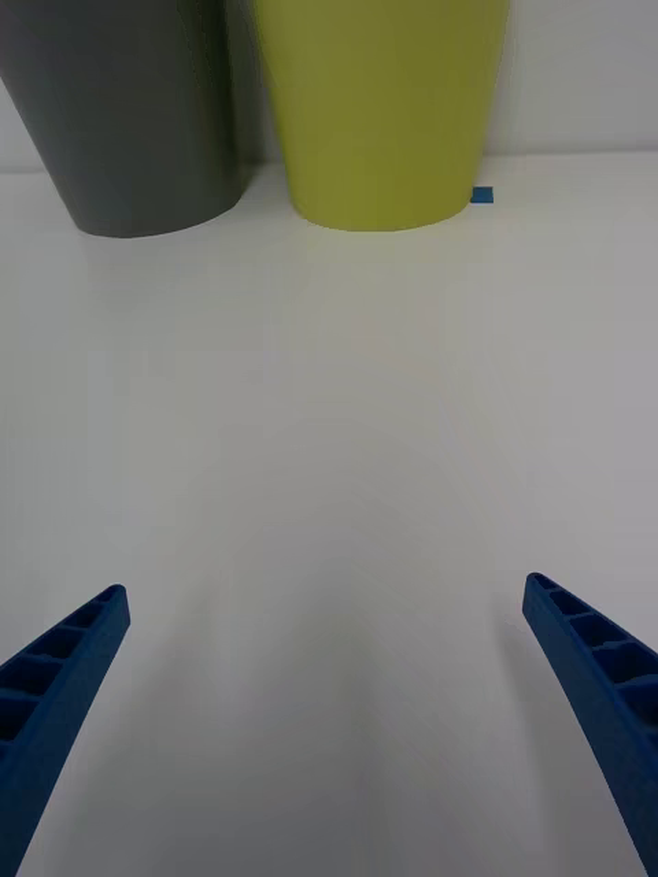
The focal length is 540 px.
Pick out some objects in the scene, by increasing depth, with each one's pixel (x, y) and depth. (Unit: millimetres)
1. yellow-green bucket: [381, 107], 352 mm
2. dark gray bucket: [126, 106], 378 mm

